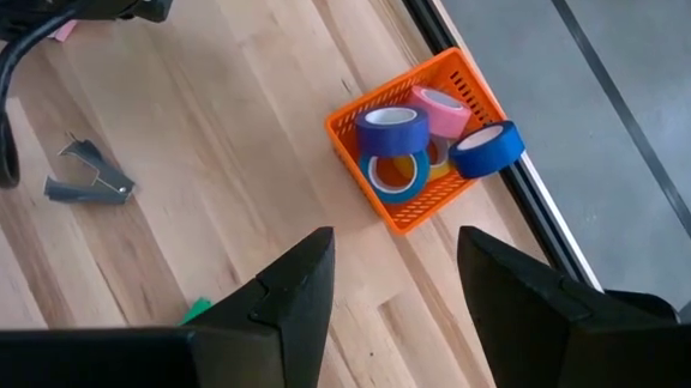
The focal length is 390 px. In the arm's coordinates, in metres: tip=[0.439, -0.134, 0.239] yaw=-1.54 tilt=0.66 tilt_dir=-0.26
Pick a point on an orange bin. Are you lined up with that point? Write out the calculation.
Orange bin: at (424, 157)
Going straight down, the gripper lands at: (316, 268)
Gap right in the picture ≈ 0.083 m
Gap up in the picture ≈ 0.090 m
Picture right, in the arm's axes = (cos(yaw), sin(yaw)) = (cos(-1.54), sin(-1.54)) = (0.031, -1.000)
Picture up, in the arm's axes = (-sin(yaw), cos(yaw)) = (1.000, 0.031)
Move = gap right · picture right + gap up · picture up = 0.083 · (0.031, -1.000) + 0.090 · (1.000, 0.031) = (0.093, -0.080) m
Target = tip + move = (0.439, -0.134) + (0.093, -0.080) = (0.532, -0.214) m
Length of the move = √(0.093² + (-0.080)²) = 0.123 m
Lined up (within 0.02 m)? 0.123 ≥ 0.02, so no
